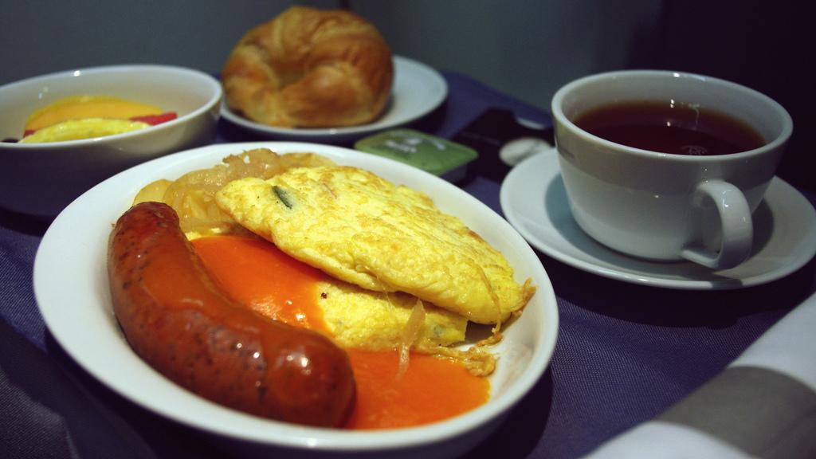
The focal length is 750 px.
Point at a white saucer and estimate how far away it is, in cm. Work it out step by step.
Location: (398, 111)
Endpoints: (226, 119), (446, 87)
Apparent size = √((446 - 226)² + (119 - 87)²) = 222 px
True size ≈ 14.8 cm
Depth = focal length · true size / apparent size = 750 · 14.8 / 222 = 50.0 cm
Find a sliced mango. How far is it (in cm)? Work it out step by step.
Location: (88, 111)
Endpoints: (29, 116), (159, 107)
Apparent size = √((159 - 29)² + (116 - 107)²) = 130 px
True size ≈ 7.0 cm
Depth = focal length · true size / apparent size = 750 · 7.0 / 130 = 40.4 cm
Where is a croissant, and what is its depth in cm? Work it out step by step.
Location: (309, 70)
Endpoints: (221, 75), (393, 65)
Apparent size = √((393 - 221)² + (75 - 65)²) = 172 px
True size ≈ 10.8 cm
Depth = focal length · true size / apparent size = 750 · 10.8 / 172 = 47.1 cm
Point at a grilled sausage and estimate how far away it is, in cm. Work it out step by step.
Location: (217, 330)
Endpoints: (107, 247), (340, 423)
Apparent size = √((340 - 107)² + (423 - 247)²) = 292 px
True size ≈ 8.9 cm
Depth = focal length · true size / apparent size = 750 · 8.9 / 292 = 22.9 cm
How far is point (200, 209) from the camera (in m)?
0.308
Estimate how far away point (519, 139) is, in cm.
41.5
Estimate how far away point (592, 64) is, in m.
0.565
